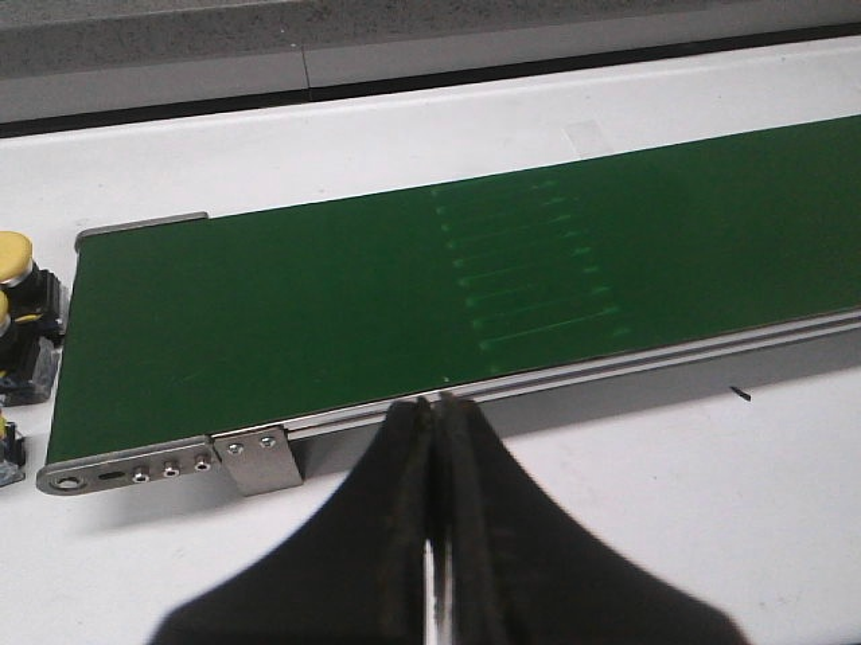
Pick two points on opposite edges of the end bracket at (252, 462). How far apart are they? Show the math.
Actual span ≈ 3.3 cm
Opposite edges: (226, 467), (292, 455)
Span in the image = √((292 - 226)² + (467 - 455)²) = 67 px
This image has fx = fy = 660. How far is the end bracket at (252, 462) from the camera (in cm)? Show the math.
Depth = focal length · actual span / span in the image = 660 · 3.3 / 67 = 32.5 cm
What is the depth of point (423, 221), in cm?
40.4
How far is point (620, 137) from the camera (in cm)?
56.1
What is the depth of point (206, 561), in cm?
34.7
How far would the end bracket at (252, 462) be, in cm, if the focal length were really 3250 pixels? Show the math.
Depth = focal length · actual span / span in the image = 3250 · 3.3 / 67 = 160.1 cm
